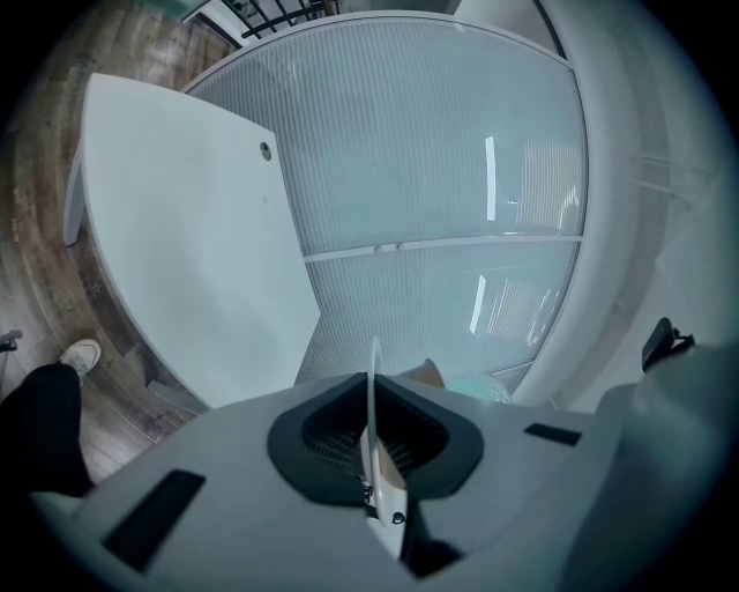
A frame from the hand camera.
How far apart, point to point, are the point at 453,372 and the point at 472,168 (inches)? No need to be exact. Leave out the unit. 52
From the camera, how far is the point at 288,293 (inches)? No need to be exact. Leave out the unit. 23
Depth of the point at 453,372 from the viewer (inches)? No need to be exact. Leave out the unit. 48
